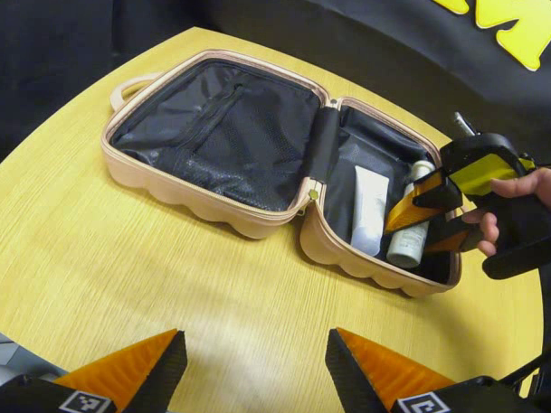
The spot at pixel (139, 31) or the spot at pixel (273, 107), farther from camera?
the spot at pixel (139, 31)
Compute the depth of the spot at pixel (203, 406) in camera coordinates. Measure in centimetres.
17.8 cm
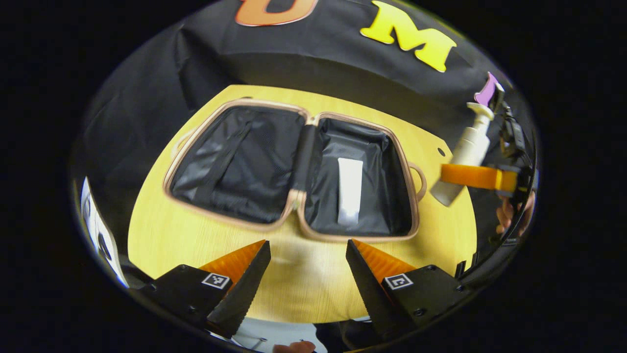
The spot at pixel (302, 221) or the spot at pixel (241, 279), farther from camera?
the spot at pixel (302, 221)
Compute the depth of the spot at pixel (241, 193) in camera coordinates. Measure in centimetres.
20.2 cm
